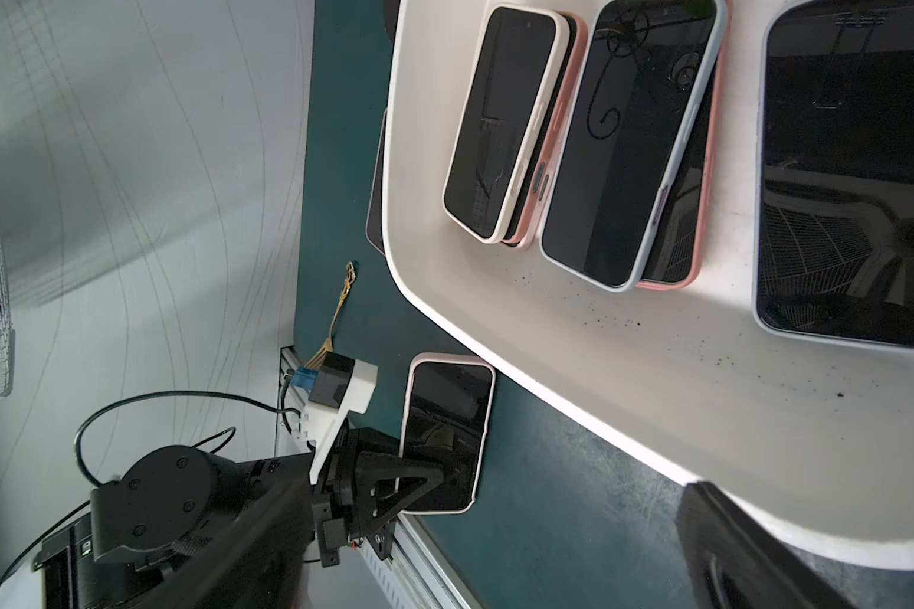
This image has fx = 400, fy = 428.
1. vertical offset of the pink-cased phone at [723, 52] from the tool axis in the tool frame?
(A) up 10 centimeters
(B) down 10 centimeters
(A) up 10 centimeters
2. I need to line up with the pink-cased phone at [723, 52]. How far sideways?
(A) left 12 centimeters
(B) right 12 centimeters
(B) right 12 centimeters
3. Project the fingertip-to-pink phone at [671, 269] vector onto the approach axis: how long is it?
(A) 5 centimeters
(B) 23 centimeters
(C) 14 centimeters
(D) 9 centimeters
(C) 14 centimeters
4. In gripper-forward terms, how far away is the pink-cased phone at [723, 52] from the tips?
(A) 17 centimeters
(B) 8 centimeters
(A) 17 centimeters
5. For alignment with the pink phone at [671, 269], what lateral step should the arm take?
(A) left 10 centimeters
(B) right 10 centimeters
(B) right 10 centimeters
